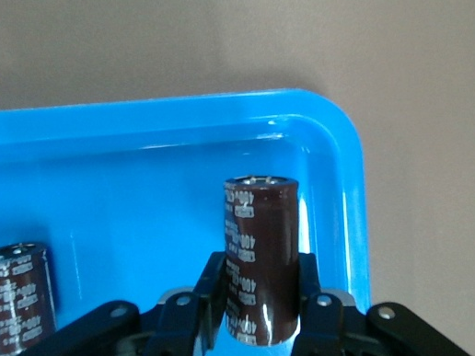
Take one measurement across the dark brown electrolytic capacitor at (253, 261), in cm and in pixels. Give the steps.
Real size: about 2.8 cm
Endpoints: (225, 261), (297, 261)
Size in the image = 297 - 225 = 72 px
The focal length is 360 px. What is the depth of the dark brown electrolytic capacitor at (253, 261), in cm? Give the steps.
Distance from the camera = focal length * real size / size in the image = 360 * 2.8 / 72 = 14.0 cm
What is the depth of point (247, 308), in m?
0.131
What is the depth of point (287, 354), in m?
0.214
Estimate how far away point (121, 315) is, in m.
0.107
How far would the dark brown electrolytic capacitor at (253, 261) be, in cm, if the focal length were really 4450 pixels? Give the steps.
Distance from the camera = focal length * real size / size in the image = 4450 * 2.8 / 72 = 173.1 cm
